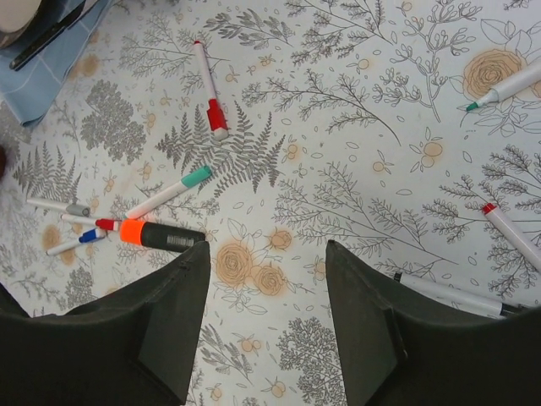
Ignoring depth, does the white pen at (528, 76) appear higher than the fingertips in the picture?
yes
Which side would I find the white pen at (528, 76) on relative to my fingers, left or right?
right
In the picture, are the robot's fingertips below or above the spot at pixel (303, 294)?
above
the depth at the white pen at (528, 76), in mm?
225
